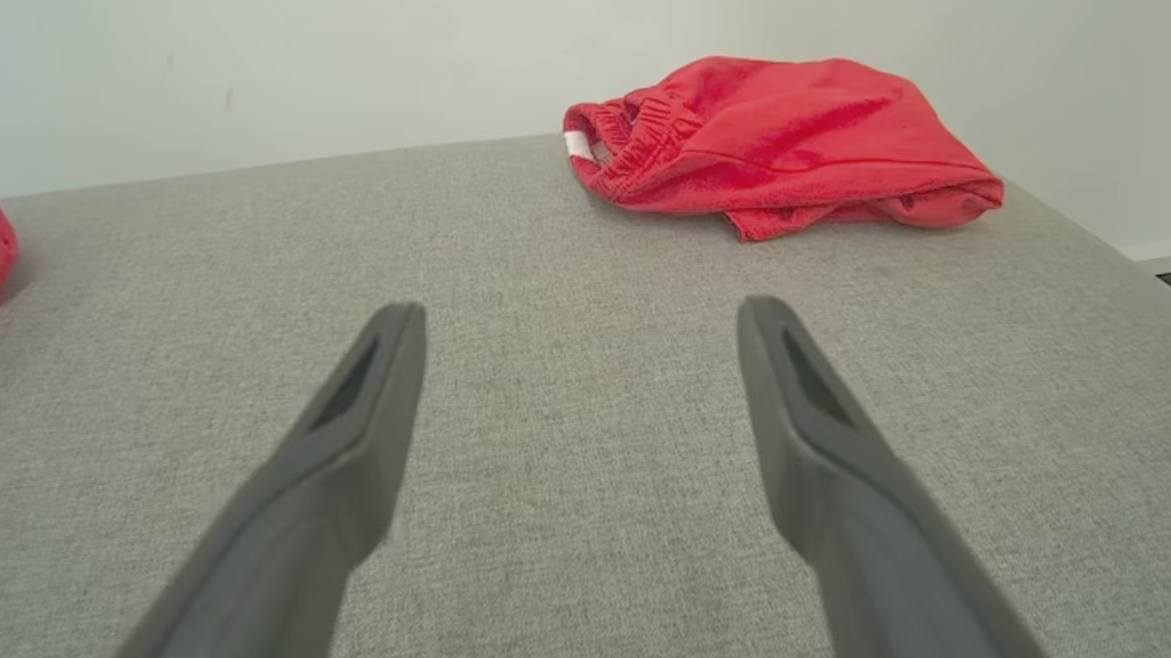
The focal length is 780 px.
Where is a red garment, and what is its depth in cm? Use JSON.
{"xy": [789, 144], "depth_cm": 36.6}
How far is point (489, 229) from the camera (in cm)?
37.0
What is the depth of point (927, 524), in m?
0.075
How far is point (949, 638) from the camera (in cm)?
6.4
